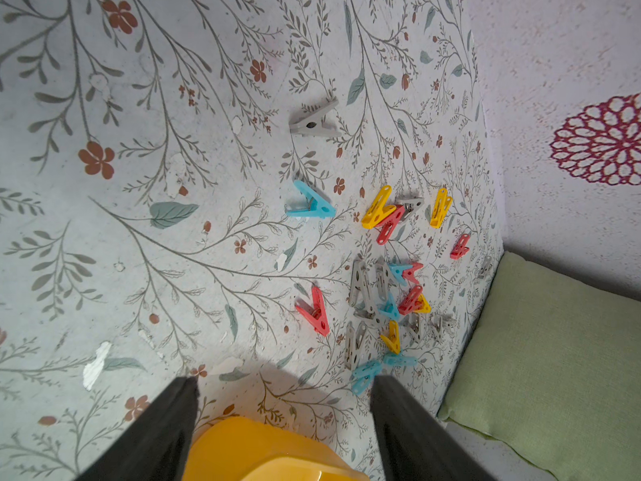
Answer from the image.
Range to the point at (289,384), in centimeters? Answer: 28.7 cm from the camera.
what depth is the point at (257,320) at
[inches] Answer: I'd estimate 9.4 in.
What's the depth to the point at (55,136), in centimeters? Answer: Its depth is about 12.3 cm.
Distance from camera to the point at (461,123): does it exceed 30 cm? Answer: yes
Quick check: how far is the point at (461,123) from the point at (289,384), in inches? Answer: The distance is about 17.1 in.
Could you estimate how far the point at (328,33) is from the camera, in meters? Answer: About 0.234 m from the camera.
